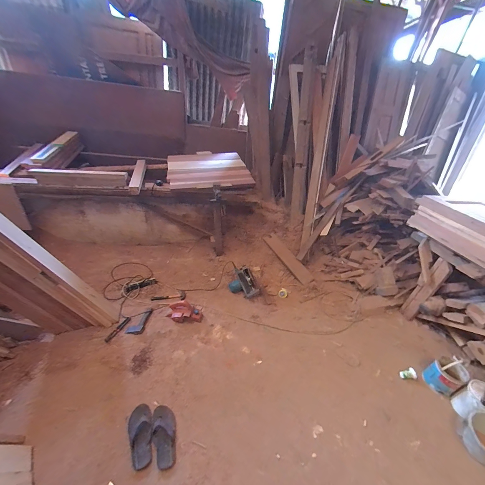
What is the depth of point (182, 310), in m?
1.73
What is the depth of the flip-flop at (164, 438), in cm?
122.7
